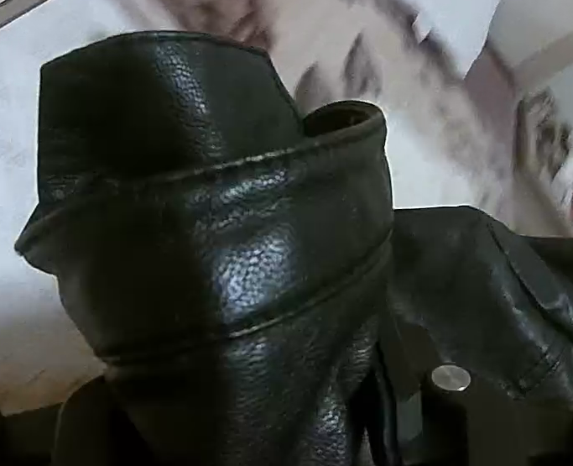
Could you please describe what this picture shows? A close-up of a dark, shiny leather-like garment with stitched seams, lying over a pale, blurry patterned surface.
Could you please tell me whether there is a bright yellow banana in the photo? No, there isn't.
Give an estimate of the distance between the black leather jacket at [231, 248] and the spot at pixel [72, 154]. Reply in plain English. The 3D distance between the black leather jacket at [231, 248] and the spot at pixel [72, 154] comes to 2.8 centimeters.
Is the black leather jacket at [231, 248] or the spot at pixel [570, 86] the nearer one? Reply in plain English. Comparing the black leather jacket at [231, 248] with the spot at pixel [570, 86], the nearer to the camera is the black leather jacket at [231, 248].
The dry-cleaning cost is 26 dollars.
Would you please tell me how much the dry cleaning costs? 26 dollars
